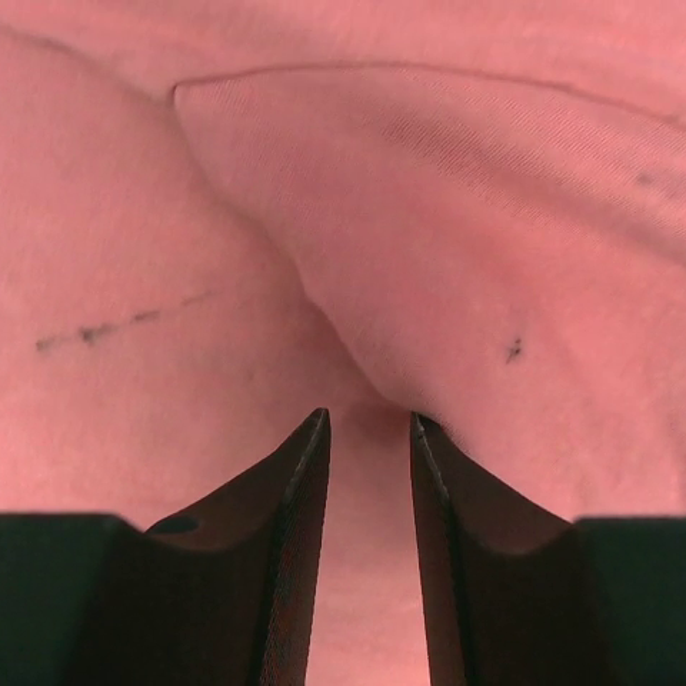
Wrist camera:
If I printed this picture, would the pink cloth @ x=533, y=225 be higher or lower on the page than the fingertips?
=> Higher.
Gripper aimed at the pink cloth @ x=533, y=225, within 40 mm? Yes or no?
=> No.
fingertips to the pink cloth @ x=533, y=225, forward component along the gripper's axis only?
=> 1.5 in.
